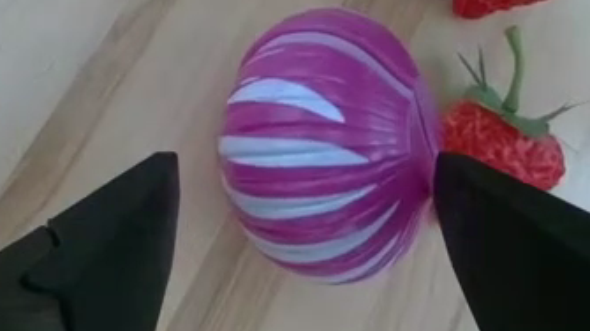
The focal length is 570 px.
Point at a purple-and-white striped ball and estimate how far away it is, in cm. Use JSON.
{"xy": [328, 169], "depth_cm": 9.8}
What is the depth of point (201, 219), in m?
0.134
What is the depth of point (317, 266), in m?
0.104
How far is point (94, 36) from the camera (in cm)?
13.1
